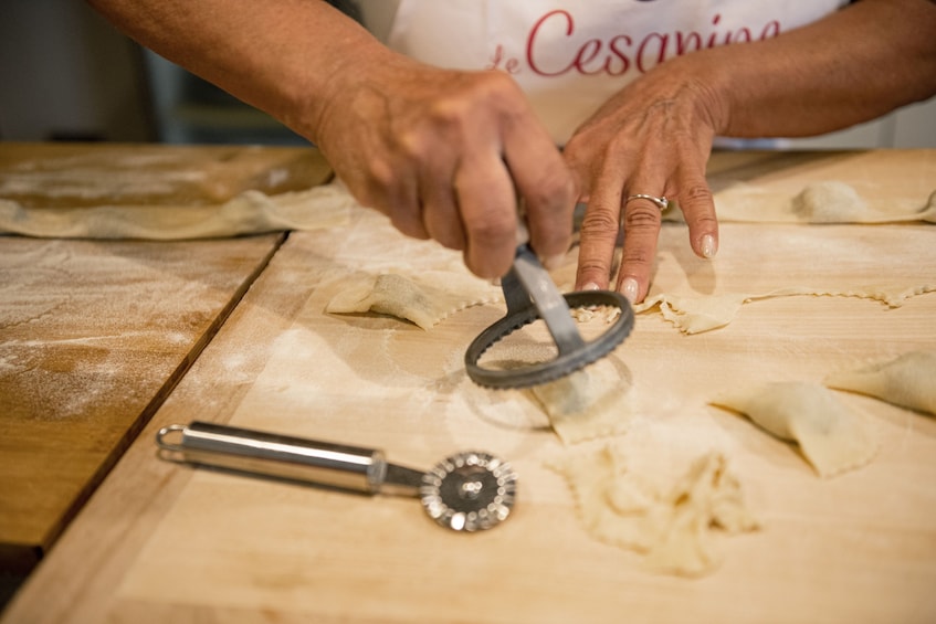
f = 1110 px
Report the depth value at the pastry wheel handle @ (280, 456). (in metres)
About 0.504 m
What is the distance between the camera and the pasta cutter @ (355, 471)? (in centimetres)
About 49.8 cm
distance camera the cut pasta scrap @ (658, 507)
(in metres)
About 0.490 m
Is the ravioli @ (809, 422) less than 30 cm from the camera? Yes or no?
No
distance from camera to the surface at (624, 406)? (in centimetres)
About 55.5 cm
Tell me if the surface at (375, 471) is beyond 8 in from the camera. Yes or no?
Yes
